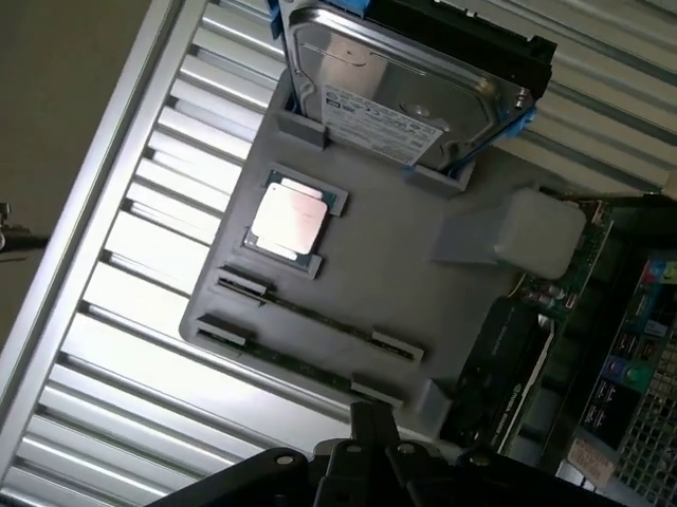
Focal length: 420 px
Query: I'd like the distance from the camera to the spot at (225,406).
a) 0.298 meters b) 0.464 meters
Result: a) 0.298 meters
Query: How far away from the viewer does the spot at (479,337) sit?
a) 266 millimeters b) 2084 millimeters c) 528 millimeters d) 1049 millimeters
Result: a) 266 millimeters
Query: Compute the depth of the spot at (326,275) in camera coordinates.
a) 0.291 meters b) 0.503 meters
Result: a) 0.291 meters
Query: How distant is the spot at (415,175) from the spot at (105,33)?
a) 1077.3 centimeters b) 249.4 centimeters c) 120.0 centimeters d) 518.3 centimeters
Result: c) 120.0 centimeters
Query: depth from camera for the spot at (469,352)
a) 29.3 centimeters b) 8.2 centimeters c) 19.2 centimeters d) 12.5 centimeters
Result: a) 29.3 centimeters
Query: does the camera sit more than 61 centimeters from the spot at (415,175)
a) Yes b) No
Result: b) No
